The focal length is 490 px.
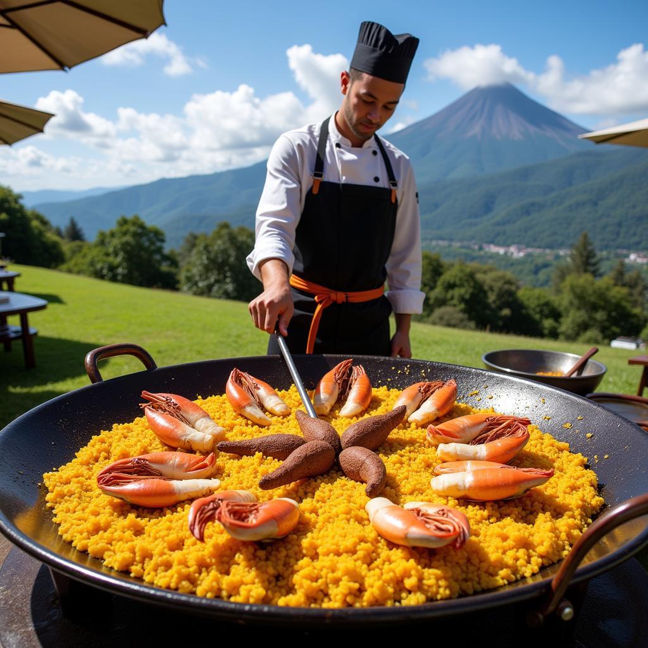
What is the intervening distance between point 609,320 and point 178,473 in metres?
46.0

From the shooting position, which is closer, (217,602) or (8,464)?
(217,602)

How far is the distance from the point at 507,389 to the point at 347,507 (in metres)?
1.00

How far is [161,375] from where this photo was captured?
187 centimetres

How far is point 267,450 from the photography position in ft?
4.59

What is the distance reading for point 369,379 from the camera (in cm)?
201

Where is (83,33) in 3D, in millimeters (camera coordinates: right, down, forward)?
(-2194, -2657, 4496)

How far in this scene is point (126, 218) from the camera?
41688mm

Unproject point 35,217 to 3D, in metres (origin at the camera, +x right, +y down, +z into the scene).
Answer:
(-25.48, -9.41, 43.41)

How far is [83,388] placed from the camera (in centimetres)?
164

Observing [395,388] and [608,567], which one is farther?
[395,388]

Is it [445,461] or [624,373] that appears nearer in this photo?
[445,461]

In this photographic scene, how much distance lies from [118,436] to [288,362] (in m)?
0.60

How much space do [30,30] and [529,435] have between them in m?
5.25

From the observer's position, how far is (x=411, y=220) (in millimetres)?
2580

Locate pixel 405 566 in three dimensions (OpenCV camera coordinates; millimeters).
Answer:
(157, 468, 948)

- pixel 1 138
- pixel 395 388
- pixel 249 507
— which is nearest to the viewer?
pixel 249 507

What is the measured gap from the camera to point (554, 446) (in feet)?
5.05

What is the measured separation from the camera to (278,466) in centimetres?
136

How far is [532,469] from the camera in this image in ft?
4.00

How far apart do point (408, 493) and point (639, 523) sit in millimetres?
502

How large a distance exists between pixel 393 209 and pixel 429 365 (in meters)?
0.86

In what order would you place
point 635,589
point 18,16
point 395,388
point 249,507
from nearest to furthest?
point 249,507
point 635,589
point 395,388
point 18,16
